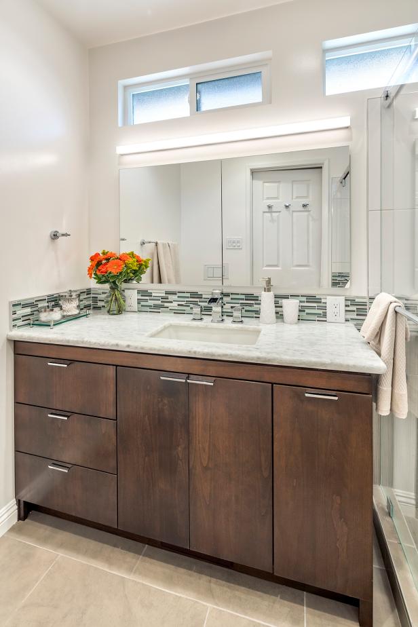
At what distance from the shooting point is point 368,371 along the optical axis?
1.20 meters

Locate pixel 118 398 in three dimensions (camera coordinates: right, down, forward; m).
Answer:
(-0.38, 0.36, 1.54)

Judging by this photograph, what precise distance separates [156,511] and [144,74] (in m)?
2.31

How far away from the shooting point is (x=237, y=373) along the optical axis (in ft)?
4.46

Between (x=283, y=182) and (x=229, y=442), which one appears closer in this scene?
(x=229, y=442)

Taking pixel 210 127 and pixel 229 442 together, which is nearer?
pixel 229 442

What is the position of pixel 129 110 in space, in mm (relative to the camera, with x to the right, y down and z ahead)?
(-492, -1265, 2273)

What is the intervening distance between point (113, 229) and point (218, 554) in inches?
71.3

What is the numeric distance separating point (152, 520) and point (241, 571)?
0.42m

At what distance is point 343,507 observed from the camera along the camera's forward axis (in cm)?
126

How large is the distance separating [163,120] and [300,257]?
3.73 ft

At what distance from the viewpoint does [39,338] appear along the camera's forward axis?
5.41ft

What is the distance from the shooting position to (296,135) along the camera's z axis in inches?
74.1

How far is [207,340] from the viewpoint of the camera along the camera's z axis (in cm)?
191

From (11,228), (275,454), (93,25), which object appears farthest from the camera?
(93,25)

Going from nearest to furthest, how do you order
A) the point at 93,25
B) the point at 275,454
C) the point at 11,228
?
the point at 275,454 < the point at 11,228 < the point at 93,25

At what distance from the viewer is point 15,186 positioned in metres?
1.74

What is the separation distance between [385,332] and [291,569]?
93cm

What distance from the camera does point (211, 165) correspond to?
6.59ft

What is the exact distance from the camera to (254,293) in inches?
79.5

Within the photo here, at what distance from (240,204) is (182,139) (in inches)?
20.4

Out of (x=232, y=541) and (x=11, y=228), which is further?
(x=11, y=228)

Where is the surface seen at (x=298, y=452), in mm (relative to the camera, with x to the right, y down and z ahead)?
(320, 496, 1299)
